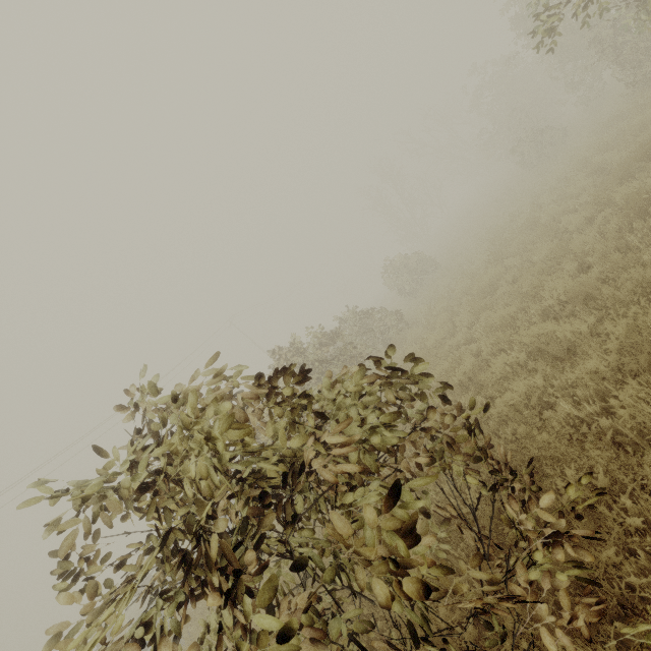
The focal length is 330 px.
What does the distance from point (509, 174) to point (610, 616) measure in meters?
27.3

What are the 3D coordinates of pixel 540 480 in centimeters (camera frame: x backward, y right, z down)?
(-377, 249, 180)

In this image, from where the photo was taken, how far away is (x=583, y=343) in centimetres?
445

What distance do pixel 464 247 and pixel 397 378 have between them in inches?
642

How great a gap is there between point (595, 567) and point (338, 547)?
6.39 feet

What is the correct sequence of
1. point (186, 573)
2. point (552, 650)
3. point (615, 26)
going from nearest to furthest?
1. point (186, 573)
2. point (552, 650)
3. point (615, 26)

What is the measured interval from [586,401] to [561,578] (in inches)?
103

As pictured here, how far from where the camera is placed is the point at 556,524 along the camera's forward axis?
2.25m

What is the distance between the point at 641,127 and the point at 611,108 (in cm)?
660

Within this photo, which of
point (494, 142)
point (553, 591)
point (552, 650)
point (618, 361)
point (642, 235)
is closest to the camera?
point (552, 650)

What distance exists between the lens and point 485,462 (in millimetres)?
3020

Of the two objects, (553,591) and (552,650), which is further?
(553,591)

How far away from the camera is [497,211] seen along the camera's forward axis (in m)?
16.5

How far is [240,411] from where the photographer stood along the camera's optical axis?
221cm

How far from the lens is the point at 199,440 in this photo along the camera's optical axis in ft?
6.29

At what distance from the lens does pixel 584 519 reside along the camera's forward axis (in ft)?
8.43

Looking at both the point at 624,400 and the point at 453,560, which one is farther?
the point at 453,560

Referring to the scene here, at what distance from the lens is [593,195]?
22.8 ft

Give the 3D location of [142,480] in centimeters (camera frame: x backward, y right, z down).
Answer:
(-285, -160, 136)

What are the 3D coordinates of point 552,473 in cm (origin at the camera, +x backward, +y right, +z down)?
(-314, 219, 143)

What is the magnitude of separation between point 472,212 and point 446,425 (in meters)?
26.1
